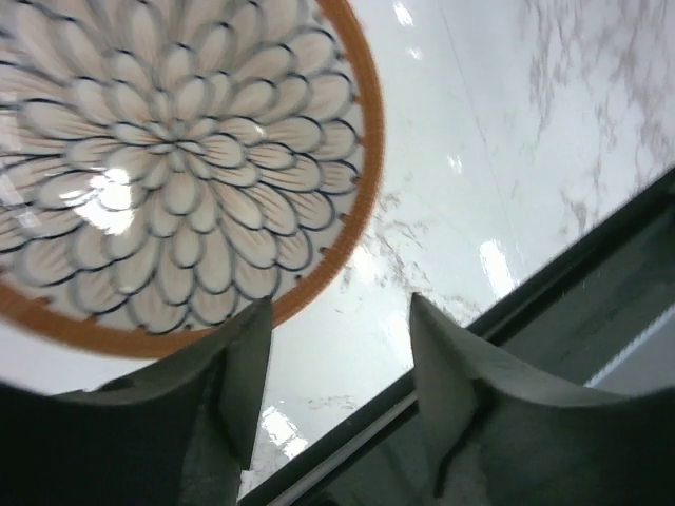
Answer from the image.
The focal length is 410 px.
- Which one's further back, the spot at (129, 89) or the spot at (537, 245)?
- My answer is the spot at (537, 245).
- Which one's further back, the spot at (483, 55) or the spot at (77, 66)?
- My answer is the spot at (483, 55).
- Which one's further back, the spot at (146, 386) or the spot at (516, 230)?
- My answer is the spot at (516, 230).
- Could you estimate how far the spot at (539, 125) is from the camera?
- I'd estimate 30.5cm.
- Measure how far the spot at (537, 245) and the spot at (129, 89) are from each other.
- Estimated: 30.5cm.
- Measure the spot at (483, 55) to the spot at (539, 125), straight line.
- It's about 7.3cm.
